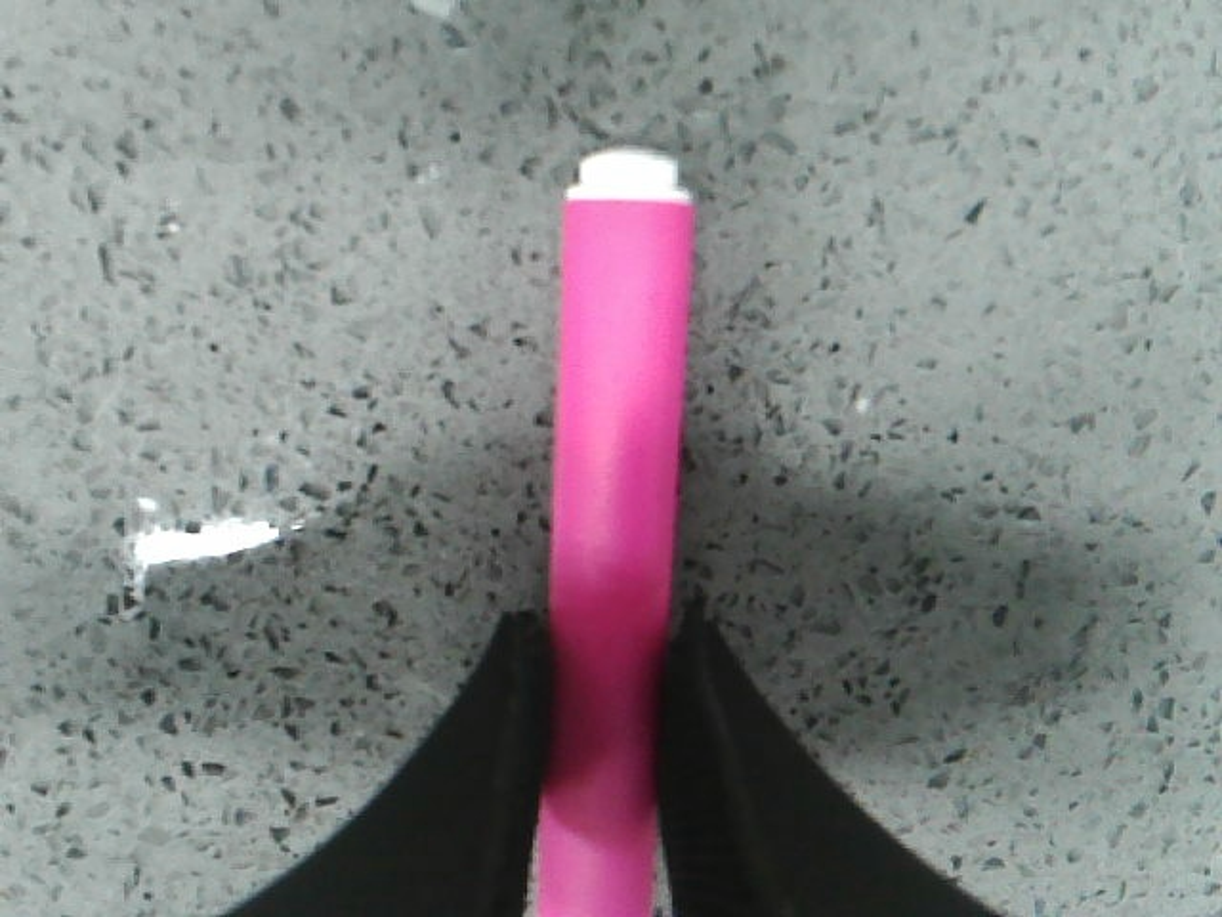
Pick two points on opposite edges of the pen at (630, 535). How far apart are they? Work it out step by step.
Actual size ~ 1.4 cm
Opposite edges: (552, 532), (674, 537)
Apparent size = sqrt((674 - 552)**2 + (537 - 532)**2) = 122 px
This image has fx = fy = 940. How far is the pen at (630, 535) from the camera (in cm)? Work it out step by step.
Depth = focal length * actual size / apparent size = 940 * 1.4 / 122 = 10.8 cm
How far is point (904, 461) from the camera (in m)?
0.130
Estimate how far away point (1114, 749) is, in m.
0.138
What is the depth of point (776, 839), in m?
0.071
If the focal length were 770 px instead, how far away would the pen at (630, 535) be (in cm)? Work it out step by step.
Depth = focal length * actual size / apparent size = 770 * 1.4 / 122 = 8.8 cm
